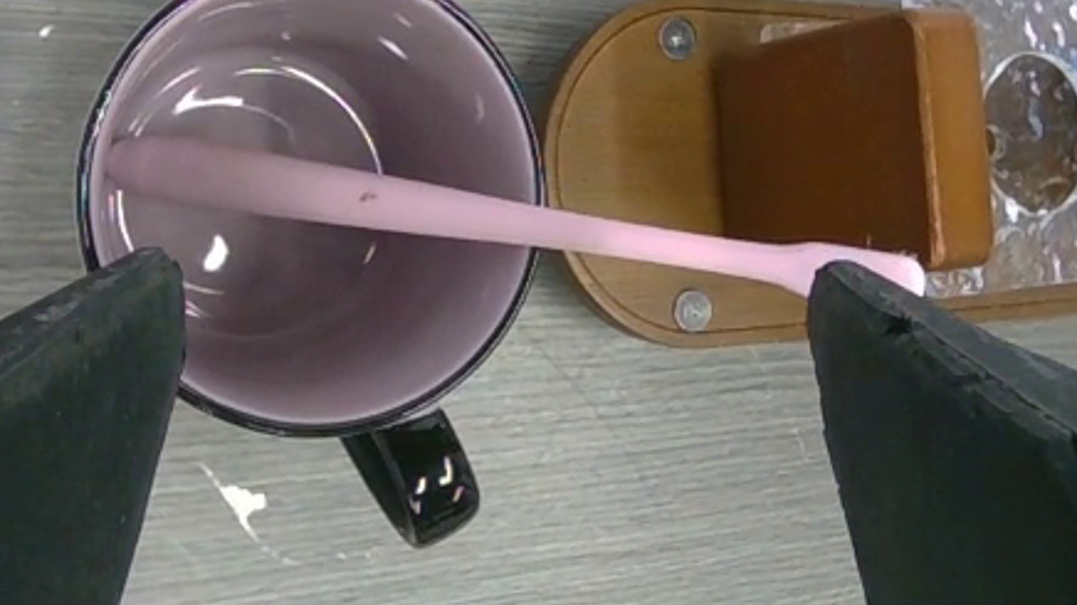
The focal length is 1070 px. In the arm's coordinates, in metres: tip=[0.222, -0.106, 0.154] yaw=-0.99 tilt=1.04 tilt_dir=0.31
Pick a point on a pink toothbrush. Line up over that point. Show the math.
Pink toothbrush: pixel (238, 174)
Spot straight below the gripper: (280, 273)
Error right in the image ≈ -0.019 m
Error up in the image ≈ 0.021 m
Image right, in the arm's axes = (cos(yaw), sin(yaw)) = (cos(-0.99), sin(-0.99)) = (0.549, -0.836)
Image up, in the arm's axes = (-sin(yaw), cos(yaw)) = (0.836, 0.549)
Move = error right × image right + error up × image up = -0.019 × (0.549, -0.836) + 0.021 × (0.836, 0.549) = (0.007, 0.027) m
Target = tip + move = (0.222, -0.106) + (0.007, 0.027) = (0.229, -0.079) m
Length of the move = √(0.007² + 0.027²) = 0.028 m
Lined up before moving (within 0.02 m)? 0.028 ≥ 0.02, so no
